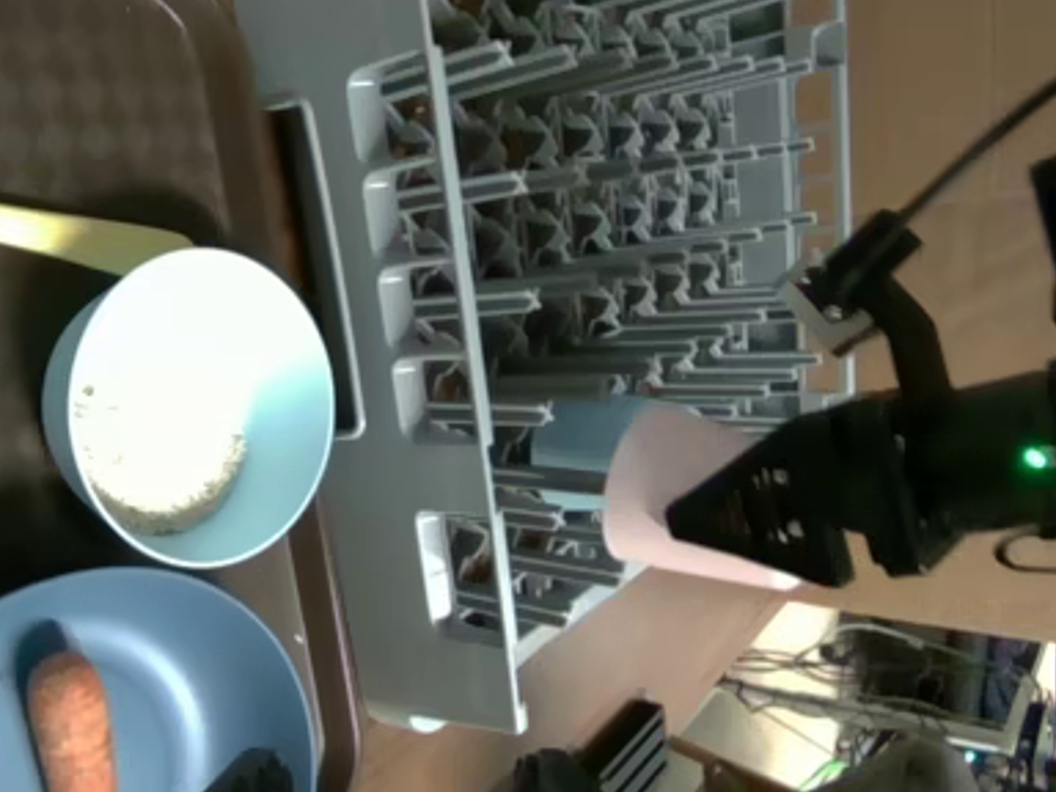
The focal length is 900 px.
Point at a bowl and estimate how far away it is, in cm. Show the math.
Position in the image: (199, 336)
Edge pixels: (93, 511), (301, 303)
Size in pixels = sqrt((301 - 93)^2 + (511 - 303)^2) = 294 px
Physical size ≈ 11.6 cm
Depth = focal length * physical size / size in pixels = 900 * 11.6 / 294 = 35.5 cm
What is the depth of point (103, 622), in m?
0.35
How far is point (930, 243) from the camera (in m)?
0.78
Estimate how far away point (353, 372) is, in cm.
40.8
